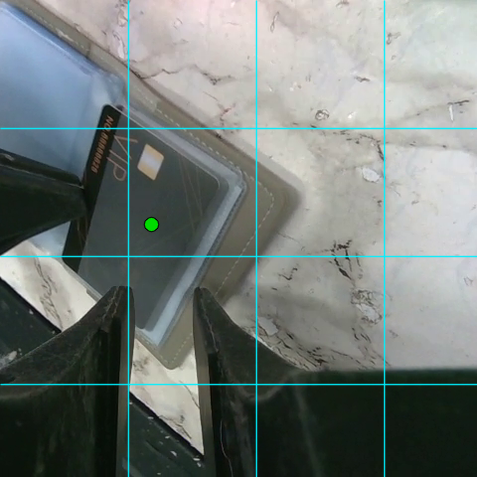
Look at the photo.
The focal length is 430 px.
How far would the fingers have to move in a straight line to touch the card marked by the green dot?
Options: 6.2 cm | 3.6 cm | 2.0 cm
3.6 cm
